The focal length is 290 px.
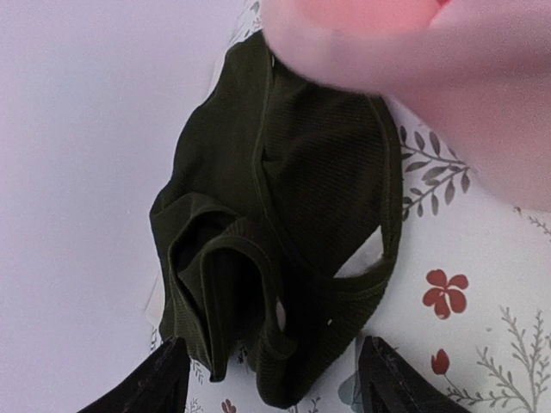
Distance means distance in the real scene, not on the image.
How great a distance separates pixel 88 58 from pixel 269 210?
208mm

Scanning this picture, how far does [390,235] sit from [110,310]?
251 mm

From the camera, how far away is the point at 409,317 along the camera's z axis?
8.9cm

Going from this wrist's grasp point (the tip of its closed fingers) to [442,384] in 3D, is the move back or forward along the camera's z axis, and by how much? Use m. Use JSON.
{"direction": "back", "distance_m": 0.021}

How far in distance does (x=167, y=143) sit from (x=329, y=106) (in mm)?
171

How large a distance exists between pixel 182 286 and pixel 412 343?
123mm

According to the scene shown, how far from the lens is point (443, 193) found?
9.0cm

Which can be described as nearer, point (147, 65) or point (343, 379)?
point (343, 379)

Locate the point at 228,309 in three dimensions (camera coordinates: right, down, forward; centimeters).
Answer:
(-2.0, 4.8, 12.4)

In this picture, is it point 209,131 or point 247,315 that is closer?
point 247,315

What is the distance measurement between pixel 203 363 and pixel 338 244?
11.4cm

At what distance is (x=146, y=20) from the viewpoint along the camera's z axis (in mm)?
222

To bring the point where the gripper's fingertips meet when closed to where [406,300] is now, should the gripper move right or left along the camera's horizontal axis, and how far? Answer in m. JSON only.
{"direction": "right", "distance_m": 0.046}

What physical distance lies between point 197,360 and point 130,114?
0.672 ft

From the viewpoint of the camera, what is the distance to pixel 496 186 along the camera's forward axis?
7.3cm

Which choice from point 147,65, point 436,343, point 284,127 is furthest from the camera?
point 147,65

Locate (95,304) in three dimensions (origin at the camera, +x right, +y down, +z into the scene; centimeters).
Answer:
(-16.1, 9.3, 22.3)

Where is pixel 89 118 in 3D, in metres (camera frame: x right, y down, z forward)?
(-0.154, -0.071, 0.208)

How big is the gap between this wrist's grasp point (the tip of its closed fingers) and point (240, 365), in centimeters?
7.1

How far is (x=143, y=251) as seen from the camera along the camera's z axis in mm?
249

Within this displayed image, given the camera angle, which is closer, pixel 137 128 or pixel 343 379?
pixel 343 379

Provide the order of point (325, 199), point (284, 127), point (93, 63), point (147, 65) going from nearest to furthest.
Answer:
point (325, 199), point (284, 127), point (93, 63), point (147, 65)

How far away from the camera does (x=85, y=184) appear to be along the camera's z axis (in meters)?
0.213

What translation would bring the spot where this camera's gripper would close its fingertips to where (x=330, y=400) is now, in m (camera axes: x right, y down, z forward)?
(0.024, 0.031, 0.008)

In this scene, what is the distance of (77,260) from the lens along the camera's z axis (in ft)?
0.695

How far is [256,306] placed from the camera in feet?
0.399

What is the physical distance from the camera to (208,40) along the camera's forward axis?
26.2 centimetres
